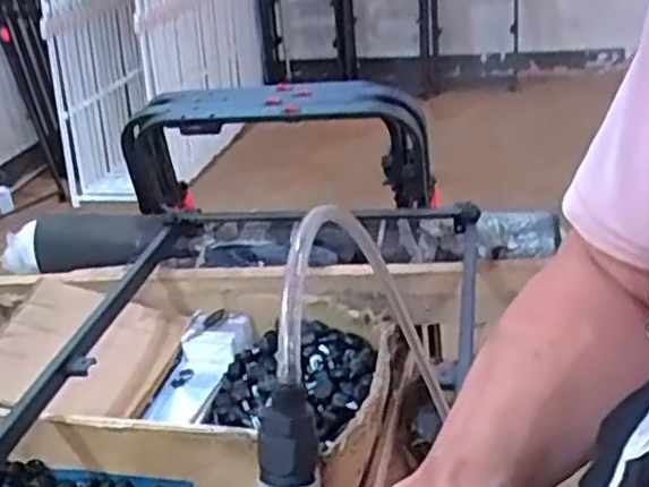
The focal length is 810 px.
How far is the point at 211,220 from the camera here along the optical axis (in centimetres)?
131.7

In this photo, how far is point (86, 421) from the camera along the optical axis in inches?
36.36

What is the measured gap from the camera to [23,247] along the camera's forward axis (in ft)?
4.87

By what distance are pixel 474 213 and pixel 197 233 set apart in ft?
1.47

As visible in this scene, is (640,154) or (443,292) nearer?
(640,154)

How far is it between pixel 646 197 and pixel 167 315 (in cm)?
91.1

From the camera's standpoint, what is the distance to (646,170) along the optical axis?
1.377 ft

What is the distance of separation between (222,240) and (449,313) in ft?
1.24

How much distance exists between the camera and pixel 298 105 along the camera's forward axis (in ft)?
4.13

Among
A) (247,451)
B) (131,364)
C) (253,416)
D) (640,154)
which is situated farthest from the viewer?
(131,364)

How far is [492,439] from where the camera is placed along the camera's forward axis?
1.375 ft

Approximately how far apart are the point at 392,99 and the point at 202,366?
0.52 meters

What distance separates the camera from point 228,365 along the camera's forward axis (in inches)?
45.62

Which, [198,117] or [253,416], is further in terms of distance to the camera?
[198,117]

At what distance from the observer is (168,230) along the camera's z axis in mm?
1264

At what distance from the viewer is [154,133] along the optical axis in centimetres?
131.7

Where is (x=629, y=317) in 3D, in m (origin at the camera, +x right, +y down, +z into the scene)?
(0.177, 0.043, 0.479)

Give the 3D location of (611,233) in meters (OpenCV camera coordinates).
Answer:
(0.153, -0.005, 0.440)

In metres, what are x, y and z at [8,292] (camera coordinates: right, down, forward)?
(-0.513, 0.080, 1.292)

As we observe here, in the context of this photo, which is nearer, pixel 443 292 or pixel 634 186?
pixel 634 186

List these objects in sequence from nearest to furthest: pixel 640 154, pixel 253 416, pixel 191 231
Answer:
pixel 640 154
pixel 253 416
pixel 191 231

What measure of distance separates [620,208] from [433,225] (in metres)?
0.80

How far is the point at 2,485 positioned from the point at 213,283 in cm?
43.1
